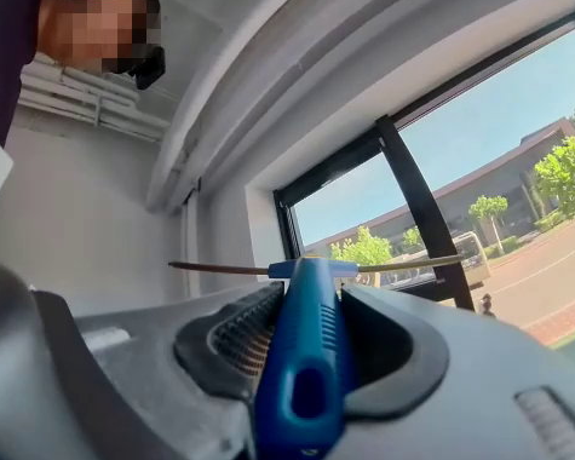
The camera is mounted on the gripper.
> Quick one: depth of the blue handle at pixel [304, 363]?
2.4 inches.
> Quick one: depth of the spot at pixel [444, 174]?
22.3 inches.
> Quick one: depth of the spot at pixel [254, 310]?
3.2 inches.
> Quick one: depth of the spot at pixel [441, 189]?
23.0 inches.
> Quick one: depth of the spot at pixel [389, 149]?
26.2 inches.
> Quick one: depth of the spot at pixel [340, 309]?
3.7 inches.
